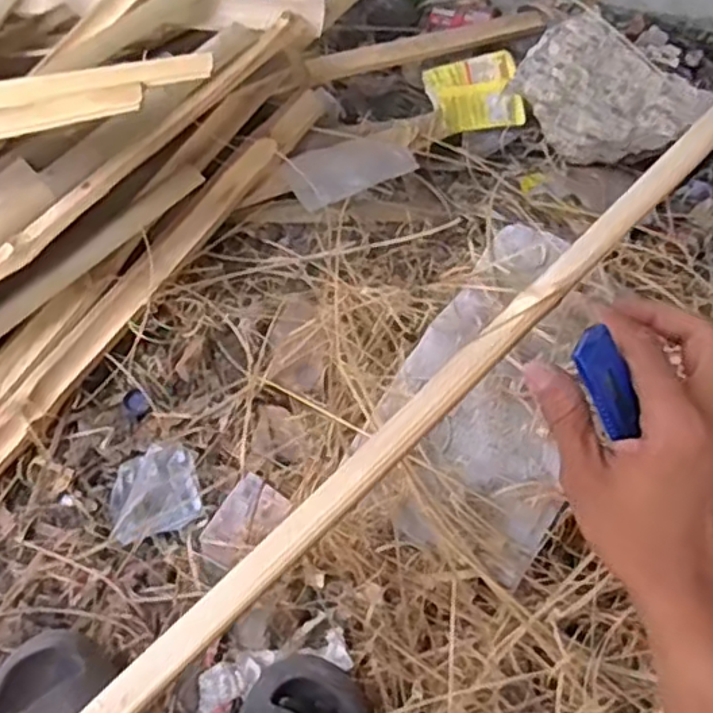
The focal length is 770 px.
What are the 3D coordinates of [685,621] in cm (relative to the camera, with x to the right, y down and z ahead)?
(15.2, 12.3, 35.9)

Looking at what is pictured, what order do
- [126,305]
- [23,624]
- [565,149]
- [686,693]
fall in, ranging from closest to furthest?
[686,693], [23,624], [126,305], [565,149]

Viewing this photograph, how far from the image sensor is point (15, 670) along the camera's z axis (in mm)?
645

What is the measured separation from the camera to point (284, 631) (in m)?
0.72

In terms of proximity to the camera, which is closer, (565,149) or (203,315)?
(203,315)

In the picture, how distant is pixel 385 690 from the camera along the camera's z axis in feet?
2.29

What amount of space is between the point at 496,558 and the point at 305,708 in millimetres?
215

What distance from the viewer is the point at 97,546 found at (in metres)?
0.74

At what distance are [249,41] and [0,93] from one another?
268 mm

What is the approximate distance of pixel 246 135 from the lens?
0.91 metres

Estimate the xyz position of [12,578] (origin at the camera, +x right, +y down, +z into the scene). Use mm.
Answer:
(-327, 211, 721)

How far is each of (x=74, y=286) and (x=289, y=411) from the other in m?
0.26

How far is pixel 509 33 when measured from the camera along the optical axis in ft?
3.54

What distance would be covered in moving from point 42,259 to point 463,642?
1.834 feet

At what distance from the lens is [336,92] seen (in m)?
1.02

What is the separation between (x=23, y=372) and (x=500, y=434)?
18.82 inches

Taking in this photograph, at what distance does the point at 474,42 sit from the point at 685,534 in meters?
0.86

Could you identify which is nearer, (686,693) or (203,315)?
(686,693)

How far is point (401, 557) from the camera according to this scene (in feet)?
2.33

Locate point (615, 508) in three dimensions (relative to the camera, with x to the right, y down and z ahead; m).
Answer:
(0.125, 0.074, 0.377)

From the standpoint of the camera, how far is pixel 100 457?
77.8 centimetres

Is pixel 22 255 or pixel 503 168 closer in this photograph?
pixel 22 255

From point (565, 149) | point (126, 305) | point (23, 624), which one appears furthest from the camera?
point (565, 149)
